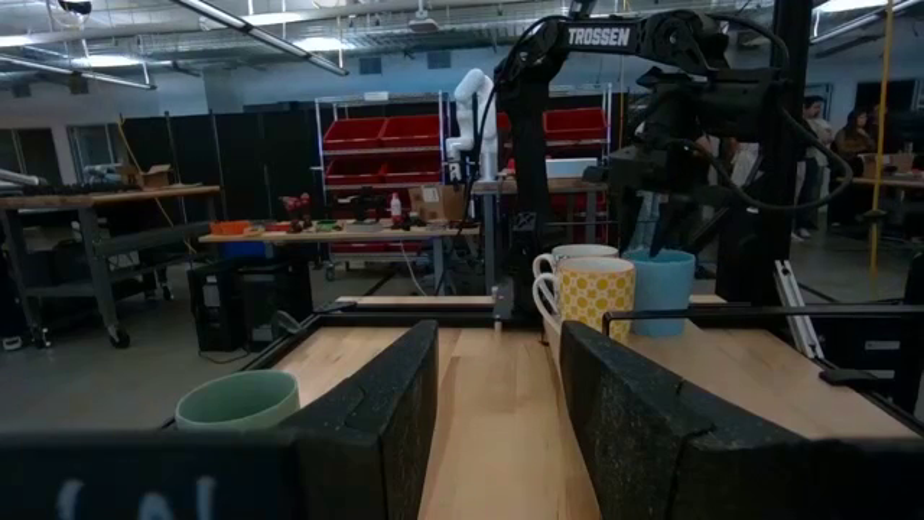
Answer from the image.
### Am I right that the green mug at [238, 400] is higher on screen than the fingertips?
no

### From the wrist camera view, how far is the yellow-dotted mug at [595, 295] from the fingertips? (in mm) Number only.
424

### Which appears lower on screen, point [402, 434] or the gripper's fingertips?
point [402, 434]

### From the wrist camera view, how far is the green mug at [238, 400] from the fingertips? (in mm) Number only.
363

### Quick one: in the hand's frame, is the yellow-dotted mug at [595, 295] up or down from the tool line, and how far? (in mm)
down 151

